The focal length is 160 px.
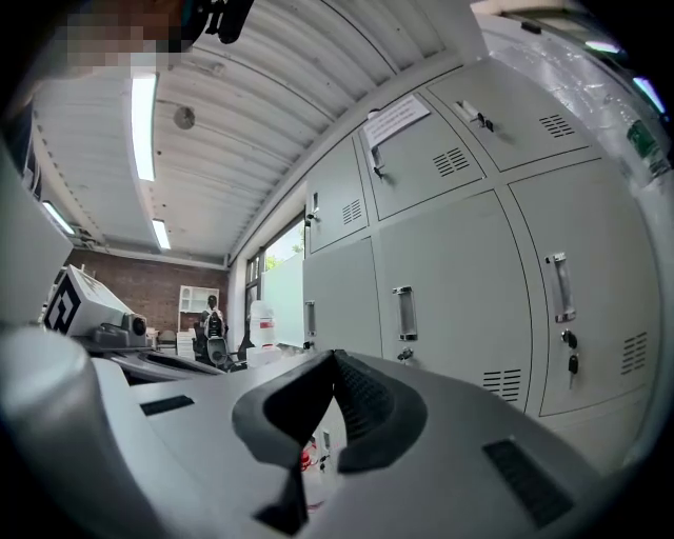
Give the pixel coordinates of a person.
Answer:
(214, 316)

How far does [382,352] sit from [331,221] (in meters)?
0.420

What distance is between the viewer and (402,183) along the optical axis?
0.347 m

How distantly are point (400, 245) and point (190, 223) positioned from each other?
3659 millimetres

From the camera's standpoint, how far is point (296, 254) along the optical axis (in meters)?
2.159

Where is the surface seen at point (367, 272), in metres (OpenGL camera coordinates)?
(0.077, 0.000, -0.391)

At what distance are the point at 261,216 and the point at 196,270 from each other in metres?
2.875

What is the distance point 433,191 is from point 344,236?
0.864 feet

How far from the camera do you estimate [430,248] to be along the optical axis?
0.946ft

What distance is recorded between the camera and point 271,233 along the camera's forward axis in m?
2.673

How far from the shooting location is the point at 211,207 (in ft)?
6.989

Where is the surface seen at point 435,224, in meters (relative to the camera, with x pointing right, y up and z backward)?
(0.202, 0.097, -0.285)

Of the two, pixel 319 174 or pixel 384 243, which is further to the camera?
pixel 319 174

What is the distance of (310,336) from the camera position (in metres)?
0.471

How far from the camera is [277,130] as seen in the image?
123.1 centimetres

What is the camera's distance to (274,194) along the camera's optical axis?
198.5cm

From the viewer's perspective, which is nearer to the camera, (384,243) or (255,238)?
(384,243)

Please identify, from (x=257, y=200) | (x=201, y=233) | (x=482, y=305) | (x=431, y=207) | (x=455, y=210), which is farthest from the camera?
(x=201, y=233)
